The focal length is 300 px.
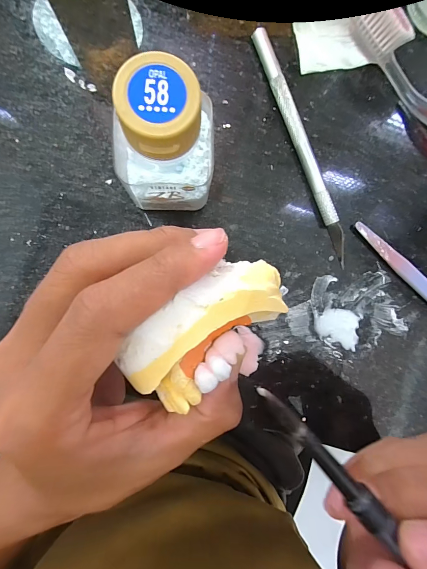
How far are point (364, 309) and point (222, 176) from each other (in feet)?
0.375

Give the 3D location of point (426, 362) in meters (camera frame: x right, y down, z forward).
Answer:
(0.129, 0.047, 0.180)

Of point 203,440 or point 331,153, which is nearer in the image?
point 203,440

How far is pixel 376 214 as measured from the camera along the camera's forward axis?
17.8 centimetres

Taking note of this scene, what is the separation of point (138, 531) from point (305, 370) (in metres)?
0.189

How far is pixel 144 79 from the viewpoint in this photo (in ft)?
0.320

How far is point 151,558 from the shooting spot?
215 millimetres

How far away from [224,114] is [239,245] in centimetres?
7.5

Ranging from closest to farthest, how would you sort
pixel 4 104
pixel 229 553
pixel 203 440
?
pixel 203 440
pixel 4 104
pixel 229 553

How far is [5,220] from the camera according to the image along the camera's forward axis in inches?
6.35

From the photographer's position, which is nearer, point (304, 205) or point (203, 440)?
point (203, 440)

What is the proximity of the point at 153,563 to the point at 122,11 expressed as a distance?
35.5 cm

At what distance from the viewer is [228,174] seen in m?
0.171

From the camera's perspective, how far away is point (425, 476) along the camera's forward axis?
93 mm

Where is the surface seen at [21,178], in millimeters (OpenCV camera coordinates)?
(-105, -58, 162)

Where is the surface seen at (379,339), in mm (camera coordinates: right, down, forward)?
(99, 33, 177)

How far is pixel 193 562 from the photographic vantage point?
0.214 metres

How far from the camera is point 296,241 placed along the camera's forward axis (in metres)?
0.174

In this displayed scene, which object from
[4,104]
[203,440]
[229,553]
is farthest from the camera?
[229,553]

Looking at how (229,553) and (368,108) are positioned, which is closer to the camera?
(368,108)

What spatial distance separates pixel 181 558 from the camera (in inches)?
8.52

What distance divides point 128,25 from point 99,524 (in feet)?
1.119

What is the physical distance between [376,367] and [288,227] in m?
0.099
